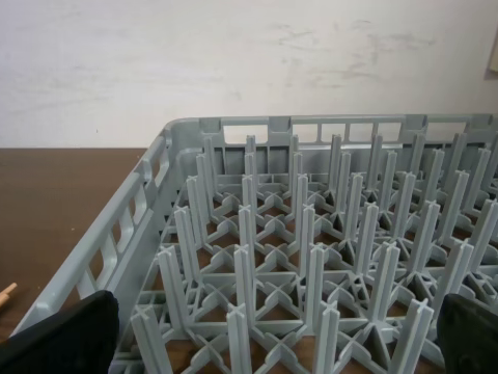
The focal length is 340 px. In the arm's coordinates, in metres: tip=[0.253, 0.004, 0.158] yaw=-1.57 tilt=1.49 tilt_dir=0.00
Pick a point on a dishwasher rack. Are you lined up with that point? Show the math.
Dishwasher rack: at (363, 239)
Spot straight below the gripper: below the image
Gap right in the image ~ 0.076 m
Gap up in the image ~ 0.176 m
Image right, in the arm's axes = (cos(yaw), sin(yaw)) = (cos(-1.57), sin(-1.57)) = (0.001, -1.000)
Image up, in the arm's axes = (-sin(yaw), cos(yaw)) = (1.000, 0.001)
Move = gap right * image right + gap up * image up = 0.076 * (0.001, -1.000) + 0.176 * (1.000, 0.001) = (0.176, -0.076) m
New position = tip + move = (0.253, 0.004) + (0.176, -0.076) = (0.429, -0.072) m
Length of the move = sqrt(0.176**2 + (-0.076)**2) = 0.192 m
Lined up (within 0.02 m)? 0.192 >= 0.02, so no
